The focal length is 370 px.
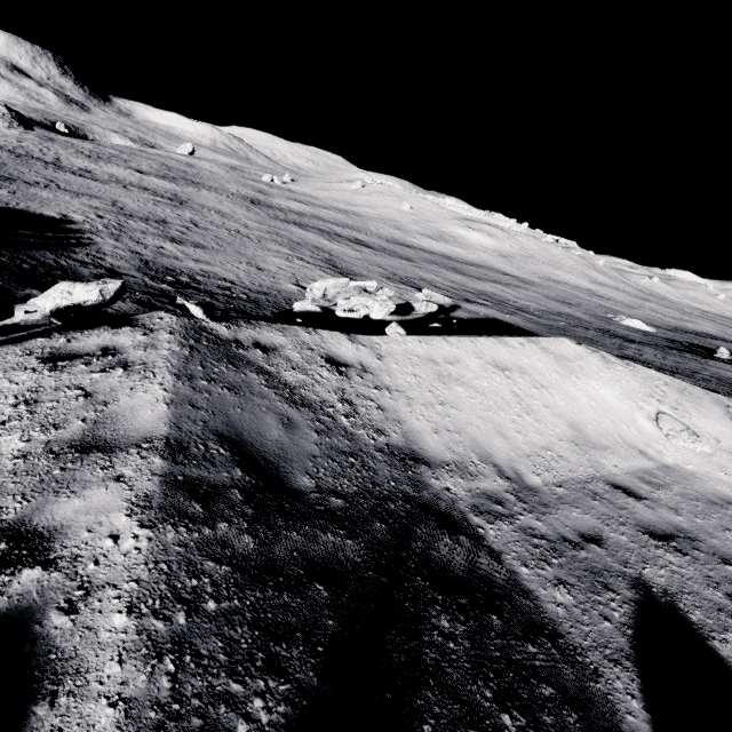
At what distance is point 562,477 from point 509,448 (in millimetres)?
1007

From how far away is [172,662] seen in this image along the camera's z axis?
2.22 metres

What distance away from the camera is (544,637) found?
366 cm

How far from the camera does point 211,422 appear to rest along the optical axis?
4.36 meters

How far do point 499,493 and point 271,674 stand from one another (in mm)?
4303

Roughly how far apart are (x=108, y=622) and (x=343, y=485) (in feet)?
8.51

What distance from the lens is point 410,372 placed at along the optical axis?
7488mm

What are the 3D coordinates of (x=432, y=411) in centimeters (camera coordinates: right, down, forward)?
(124, 84, 677)

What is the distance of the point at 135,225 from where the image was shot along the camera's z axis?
32.3m

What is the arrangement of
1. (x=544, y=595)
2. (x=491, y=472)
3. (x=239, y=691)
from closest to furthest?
(x=239, y=691) < (x=544, y=595) < (x=491, y=472)

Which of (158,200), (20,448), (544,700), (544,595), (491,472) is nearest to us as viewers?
(544,700)

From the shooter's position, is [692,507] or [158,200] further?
[158,200]

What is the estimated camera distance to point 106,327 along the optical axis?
19.2 ft

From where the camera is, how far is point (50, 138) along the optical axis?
69000mm

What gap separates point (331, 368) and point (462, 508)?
3169mm

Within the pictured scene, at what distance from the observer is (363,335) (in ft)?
27.2

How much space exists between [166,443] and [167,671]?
2114mm

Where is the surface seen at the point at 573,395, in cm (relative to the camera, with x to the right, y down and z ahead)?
(492, 69, 868)

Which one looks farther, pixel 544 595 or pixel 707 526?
pixel 707 526

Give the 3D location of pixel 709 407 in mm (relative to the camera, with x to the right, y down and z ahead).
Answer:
(8635, 1049, 9195)

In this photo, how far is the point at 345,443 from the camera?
531 centimetres

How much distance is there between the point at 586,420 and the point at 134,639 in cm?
867

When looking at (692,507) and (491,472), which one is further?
(692,507)
